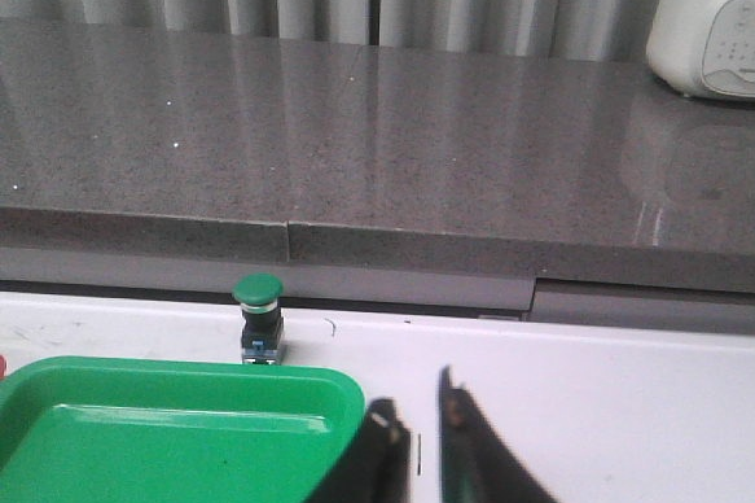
Input: How far sideways must you move the gripper to be aligned with the green tray seen at (x=148, y=471)?
Output: left by 0.184m
Input: What is the projected distance from the fingertips to the green tray seen at (x=148, y=471) along the approach direction?
Output: 0.262m
Input: How far do you have to raise or lower the gripper, in its own frame, to point straight at the green tray seen at (x=148, y=471)?
Output: down by 0.212m
